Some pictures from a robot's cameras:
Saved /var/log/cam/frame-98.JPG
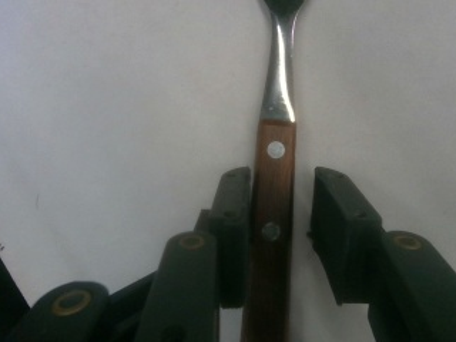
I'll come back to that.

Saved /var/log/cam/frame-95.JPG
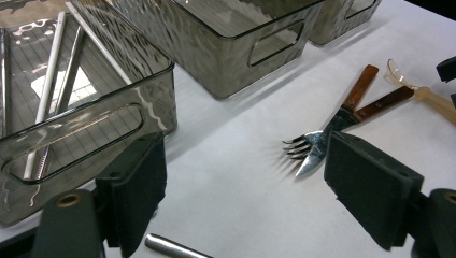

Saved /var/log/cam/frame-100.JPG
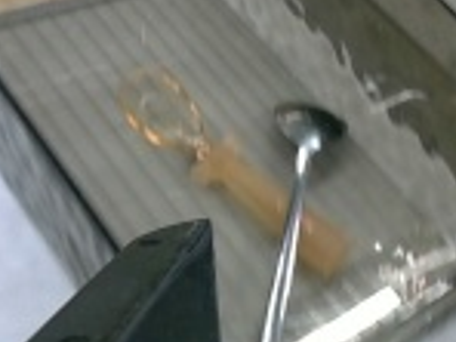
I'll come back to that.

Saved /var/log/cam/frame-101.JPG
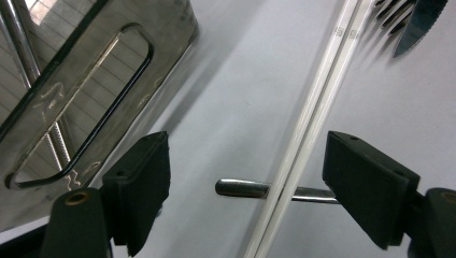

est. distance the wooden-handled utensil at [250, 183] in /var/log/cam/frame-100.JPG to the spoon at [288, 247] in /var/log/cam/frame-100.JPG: 3.3 centimetres
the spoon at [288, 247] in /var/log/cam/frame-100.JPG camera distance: 29.2 centimetres
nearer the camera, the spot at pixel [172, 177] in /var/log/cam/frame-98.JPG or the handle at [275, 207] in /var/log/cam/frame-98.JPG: the handle at [275, 207] in /var/log/cam/frame-98.JPG
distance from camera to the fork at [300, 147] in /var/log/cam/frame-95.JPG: 22.5 centimetres
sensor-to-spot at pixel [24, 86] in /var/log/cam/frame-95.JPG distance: 23.8 centimetres
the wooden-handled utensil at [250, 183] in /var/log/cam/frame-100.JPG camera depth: 30.2 centimetres
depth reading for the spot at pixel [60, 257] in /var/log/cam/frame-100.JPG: 27.8 centimetres
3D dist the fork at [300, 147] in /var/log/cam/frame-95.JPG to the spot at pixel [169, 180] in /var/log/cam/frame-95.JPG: 12.5 centimetres
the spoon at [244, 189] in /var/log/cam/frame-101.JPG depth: 14.3 centimetres
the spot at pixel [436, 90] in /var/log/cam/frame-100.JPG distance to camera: 27.5 centimetres
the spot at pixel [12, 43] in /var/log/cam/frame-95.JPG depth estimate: 27.4 centimetres
